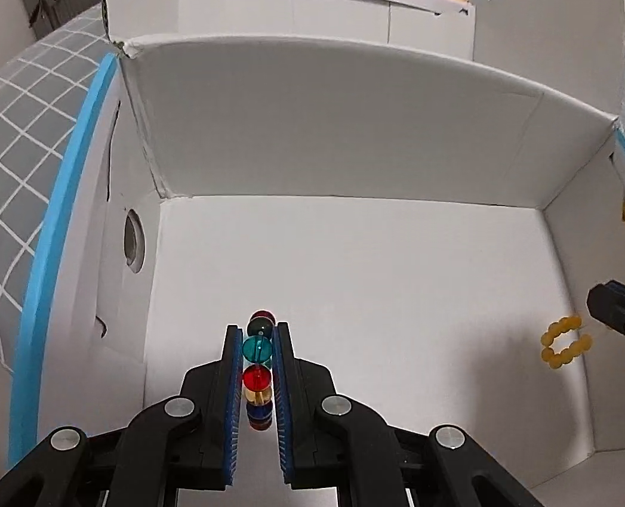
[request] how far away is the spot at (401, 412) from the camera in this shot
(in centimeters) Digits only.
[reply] 20
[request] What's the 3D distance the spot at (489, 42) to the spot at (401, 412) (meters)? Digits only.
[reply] 0.40
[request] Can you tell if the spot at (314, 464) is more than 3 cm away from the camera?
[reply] Yes.
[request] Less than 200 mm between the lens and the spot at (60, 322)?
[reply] Yes.
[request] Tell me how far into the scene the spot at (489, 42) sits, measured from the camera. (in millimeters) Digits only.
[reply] 341
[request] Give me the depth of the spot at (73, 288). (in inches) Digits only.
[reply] 4
